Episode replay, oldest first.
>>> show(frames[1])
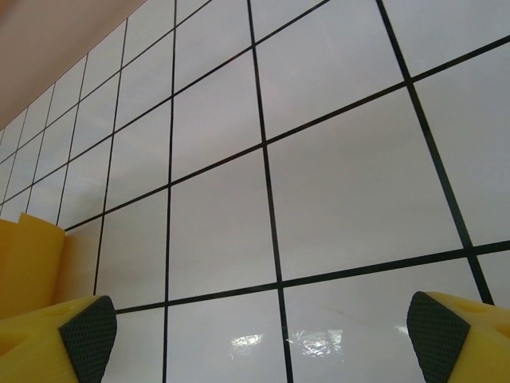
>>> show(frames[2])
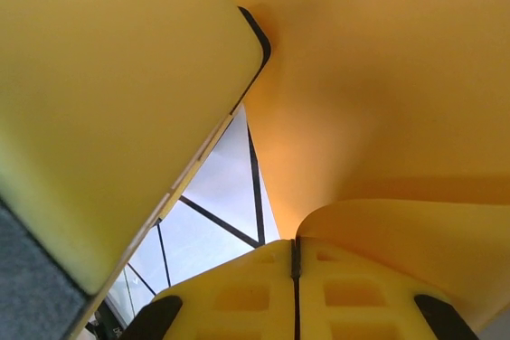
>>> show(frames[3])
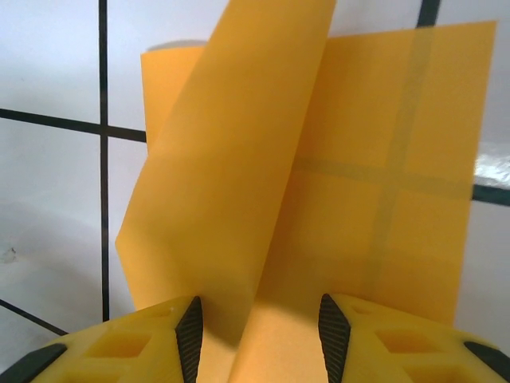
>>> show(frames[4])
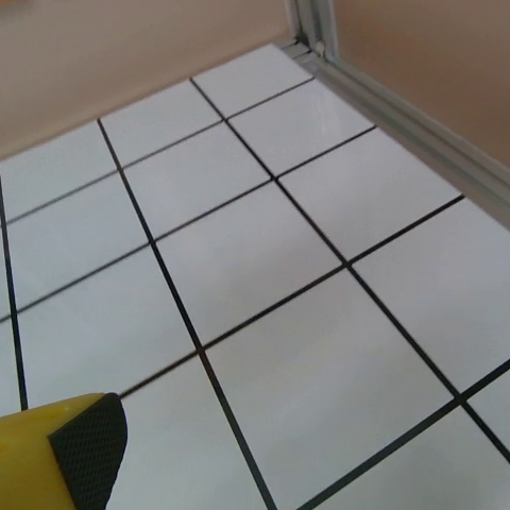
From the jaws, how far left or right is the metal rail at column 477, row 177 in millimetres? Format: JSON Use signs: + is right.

{"right_mm": 108}

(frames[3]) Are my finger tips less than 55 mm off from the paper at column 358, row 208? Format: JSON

{"estimate": true}

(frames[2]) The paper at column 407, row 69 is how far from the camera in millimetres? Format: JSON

{"estimate_mm": 73}

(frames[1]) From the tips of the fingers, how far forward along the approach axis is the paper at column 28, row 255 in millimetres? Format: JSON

{"estimate_mm": 184}

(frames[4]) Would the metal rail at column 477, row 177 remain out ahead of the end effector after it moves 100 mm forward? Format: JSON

{"estimate": true}

